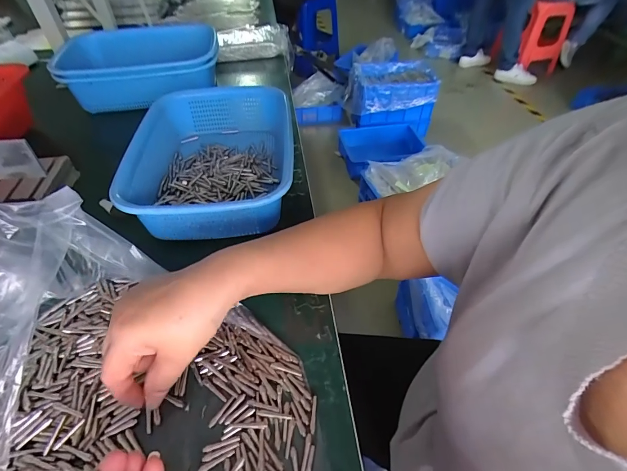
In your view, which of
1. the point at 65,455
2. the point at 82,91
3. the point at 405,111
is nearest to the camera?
the point at 65,455

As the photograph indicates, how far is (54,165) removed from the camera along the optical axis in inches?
20.64

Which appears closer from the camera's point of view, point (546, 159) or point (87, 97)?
point (546, 159)

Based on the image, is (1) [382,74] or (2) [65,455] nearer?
(2) [65,455]

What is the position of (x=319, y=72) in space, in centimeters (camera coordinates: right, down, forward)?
(3.9, -104.8, 225.7)

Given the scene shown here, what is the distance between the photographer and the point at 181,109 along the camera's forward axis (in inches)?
22.92

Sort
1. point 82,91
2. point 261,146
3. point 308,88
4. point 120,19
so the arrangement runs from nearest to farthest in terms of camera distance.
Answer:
point 261,146 < point 82,91 < point 120,19 < point 308,88

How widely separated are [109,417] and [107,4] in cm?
111.1

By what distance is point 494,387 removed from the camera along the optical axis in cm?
22.4

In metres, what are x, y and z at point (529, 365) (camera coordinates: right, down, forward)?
(0.126, 0.076, 0.206)

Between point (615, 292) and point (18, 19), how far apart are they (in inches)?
69.47

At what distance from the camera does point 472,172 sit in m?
0.289

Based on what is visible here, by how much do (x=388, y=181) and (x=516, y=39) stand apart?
1591 millimetres

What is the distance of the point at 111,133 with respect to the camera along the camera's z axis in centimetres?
72.8

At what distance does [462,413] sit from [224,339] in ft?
0.704

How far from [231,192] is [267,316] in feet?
0.644

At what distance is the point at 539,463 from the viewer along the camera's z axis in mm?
186

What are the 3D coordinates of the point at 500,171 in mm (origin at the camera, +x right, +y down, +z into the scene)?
(140, -48, 263)

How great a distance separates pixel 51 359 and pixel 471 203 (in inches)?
15.31

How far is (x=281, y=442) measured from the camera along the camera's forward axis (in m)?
0.282

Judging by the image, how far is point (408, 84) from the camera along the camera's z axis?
66.75 inches

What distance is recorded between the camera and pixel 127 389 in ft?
0.914

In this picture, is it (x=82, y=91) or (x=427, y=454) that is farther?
(x=82, y=91)
